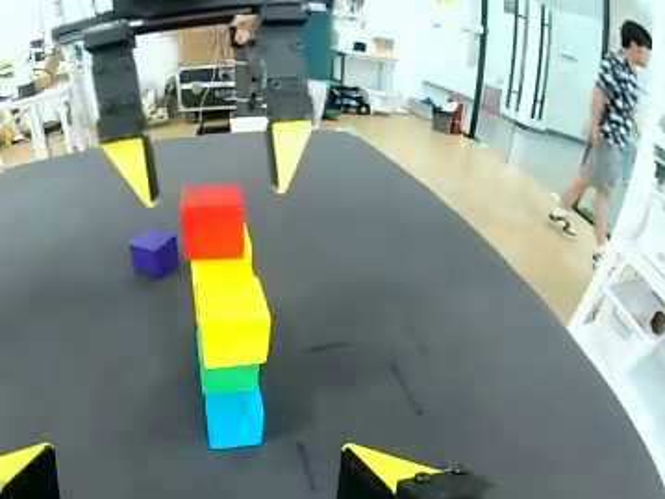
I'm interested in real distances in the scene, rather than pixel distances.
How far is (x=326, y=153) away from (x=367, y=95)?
4.187 meters

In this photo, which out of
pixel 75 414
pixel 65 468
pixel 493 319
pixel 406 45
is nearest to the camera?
pixel 65 468

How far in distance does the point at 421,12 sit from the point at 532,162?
92.72 inches

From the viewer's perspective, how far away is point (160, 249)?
30.4 centimetres

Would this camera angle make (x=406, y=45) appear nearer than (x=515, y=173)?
No

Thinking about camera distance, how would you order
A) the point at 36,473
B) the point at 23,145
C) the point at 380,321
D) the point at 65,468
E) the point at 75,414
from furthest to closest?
1. the point at 23,145
2. the point at 380,321
3. the point at 75,414
4. the point at 65,468
5. the point at 36,473

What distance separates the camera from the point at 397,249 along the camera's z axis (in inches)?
16.08

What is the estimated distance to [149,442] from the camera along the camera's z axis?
185mm

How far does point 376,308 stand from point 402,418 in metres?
0.106

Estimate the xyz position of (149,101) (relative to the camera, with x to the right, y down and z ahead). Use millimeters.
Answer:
(-1684, -1541, 3390)

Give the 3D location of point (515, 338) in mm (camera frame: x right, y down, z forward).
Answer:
(170, 69, 320)

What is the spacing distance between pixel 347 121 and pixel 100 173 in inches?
149.24

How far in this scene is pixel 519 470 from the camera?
21.0cm

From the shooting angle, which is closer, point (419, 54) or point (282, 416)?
point (282, 416)

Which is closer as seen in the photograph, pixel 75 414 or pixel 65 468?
pixel 65 468

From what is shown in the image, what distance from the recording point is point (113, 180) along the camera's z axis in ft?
1.575

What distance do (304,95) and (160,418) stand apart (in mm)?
198

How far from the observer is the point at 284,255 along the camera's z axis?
1.213 ft

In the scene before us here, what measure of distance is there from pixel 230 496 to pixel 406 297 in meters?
0.223

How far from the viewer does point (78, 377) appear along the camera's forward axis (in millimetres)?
210

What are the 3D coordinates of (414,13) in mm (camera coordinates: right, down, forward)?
(1286, -3029, 4379)

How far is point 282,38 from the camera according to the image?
0.562 ft

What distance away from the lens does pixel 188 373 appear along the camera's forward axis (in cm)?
23.4
